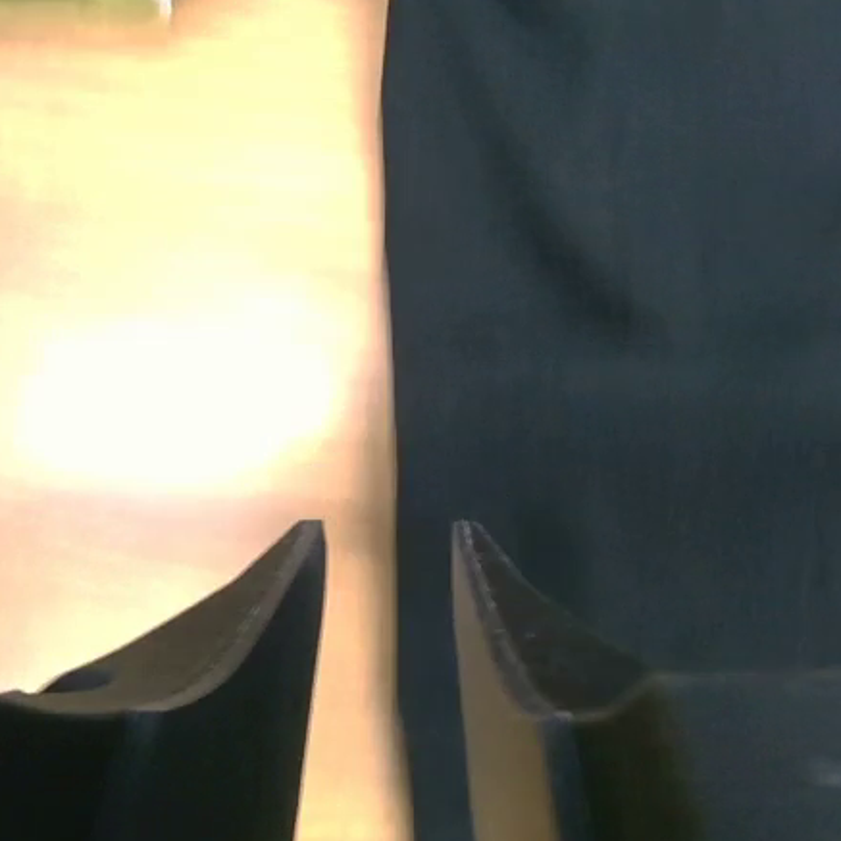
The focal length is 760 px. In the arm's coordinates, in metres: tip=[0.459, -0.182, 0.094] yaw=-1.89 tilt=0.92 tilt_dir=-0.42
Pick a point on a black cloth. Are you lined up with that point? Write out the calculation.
Black cloth: pixel (707, 220)
Spot straight below the gripper: (366, 518)
Gap right in the picture ~ 0.101 m
Gap up in the picture ~ 0.088 m
Picture right, in the arm's axes = (cos(yaw), sin(yaw)) = (cos(-1.89), sin(-1.89)) = (-0.314, -0.949)
Picture up, in the arm's axes = (-sin(yaw), cos(yaw)) = (0.949, -0.314)
Move = gap right * picture right + gap up * picture up = 0.101 * (-0.314, -0.949) + 0.088 * (0.949, -0.314) = (0.052, -0.123) m
Target = tip + move = (0.459, -0.182) + (0.052, -0.123) = (0.511, -0.305) m
Length of the move = sqrt(0.052**2 + (-0.123)**2) = 0.134 m
Lined up (within 0.02 m)? 0.134 >= 0.02, so no
